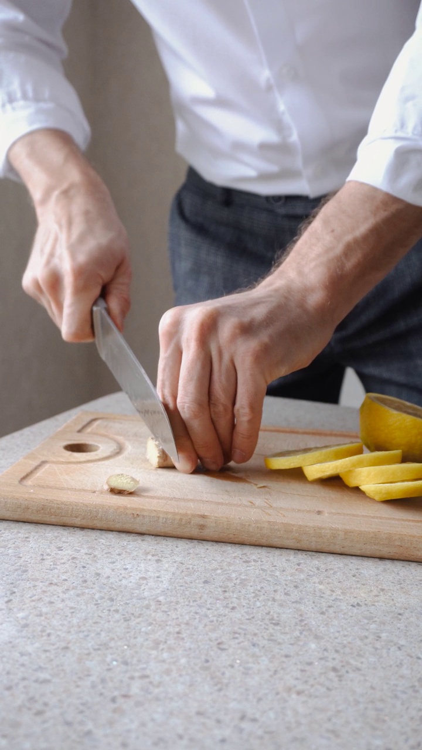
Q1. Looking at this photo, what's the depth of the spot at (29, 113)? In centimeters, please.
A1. approx. 97.5 centimeters

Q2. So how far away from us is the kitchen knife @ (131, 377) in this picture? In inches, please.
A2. approx. 33.3 inches

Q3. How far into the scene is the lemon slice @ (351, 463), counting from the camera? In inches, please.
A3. approx. 29.8 inches

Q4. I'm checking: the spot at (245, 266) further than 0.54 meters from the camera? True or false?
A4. true

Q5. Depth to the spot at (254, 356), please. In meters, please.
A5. approx. 0.762 meters

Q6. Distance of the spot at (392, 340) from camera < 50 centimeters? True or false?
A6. false

